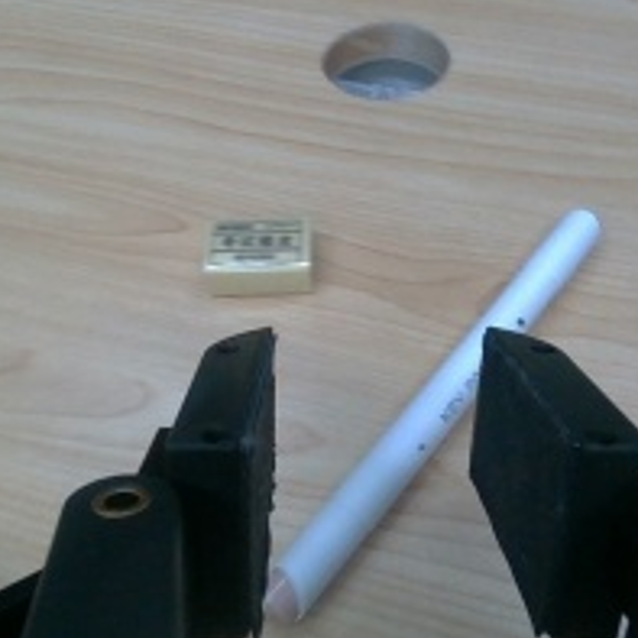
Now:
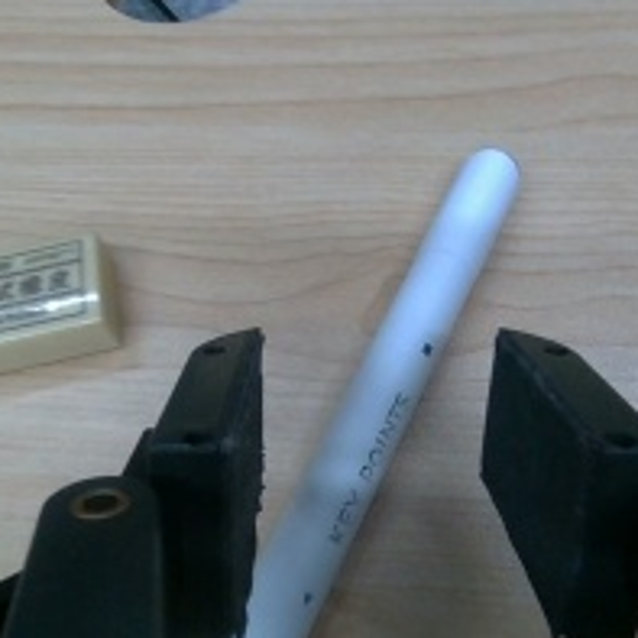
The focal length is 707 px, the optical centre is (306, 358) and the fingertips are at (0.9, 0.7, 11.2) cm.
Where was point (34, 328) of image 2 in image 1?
[263, 268]
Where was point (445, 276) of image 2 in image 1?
[537, 288]
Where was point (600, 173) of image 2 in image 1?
out of view
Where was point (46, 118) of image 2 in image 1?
[277, 145]
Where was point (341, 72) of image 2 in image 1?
[486, 149]
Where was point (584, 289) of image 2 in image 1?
[633, 312]
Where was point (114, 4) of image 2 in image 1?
[332, 81]
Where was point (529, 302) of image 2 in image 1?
[594, 314]
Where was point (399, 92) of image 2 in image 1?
[525, 168]
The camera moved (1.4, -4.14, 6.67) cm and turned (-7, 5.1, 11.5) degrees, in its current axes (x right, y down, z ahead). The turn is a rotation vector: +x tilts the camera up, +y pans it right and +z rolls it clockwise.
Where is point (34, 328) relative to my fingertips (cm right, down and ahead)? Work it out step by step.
Same point in image 1: (263, 268)
Lens distortion: small
With the camera's turn undone = (263, 268) rotated by (7, -5.1, -11.5) degrees = (171, 195)
Disparity in x = 171 − 34 = 137 px
Pixels from centre = 171 − 306 = -135 px
Depth = (focal length × move right − pixels from centre × move ahead) ÷ disparity = (707 × 1.4 − (-135) × 6.67) ÷ 137 = (989.8 − (-900.45)) ÷ 137 = 1890.25 ÷ 137 = 13.8 cm
Right of the camera = (x − centre x) × depth ÷ focal length = (34 − 306) × 13.8 ÷ 707 = -5.3 cm
Down from the camera = (y − centre y) × depth ÷ focal length = (328 − 358) × 13.8 ÷ 707 = -0.6 cm
From the fingertips = (right, down, depth) − fingertips = (-5.3, -0.6, 13.8) − (0.9, 0.7, 11.2) = (-6.2, -1.3, 2.6) cm
Would closing now pinch that exact spot? no
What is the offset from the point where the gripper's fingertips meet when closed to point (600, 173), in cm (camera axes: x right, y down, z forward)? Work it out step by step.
Same point in image 1: out of view, so can't triangulate
Estimated depth ≈ 15.1 cm
Right of the camera = (x − centre x) × depth ÷ focal length = (600 − 306) × 15.1 ÷ 707 = 6.3 cm
Down from the camera = (y − centre y) × depth ÷ focal length = (173 − 358) × 15.1 ÷ 707 = -4.0 cm
From the fingertips = (right, down, depth) − fingertips = (6.3, -4.0, 15.1) − (0.9, 0.7, 11.2) = (5.4, -4.7, 3.9) cm
Would closing now pinch that exact spot? no
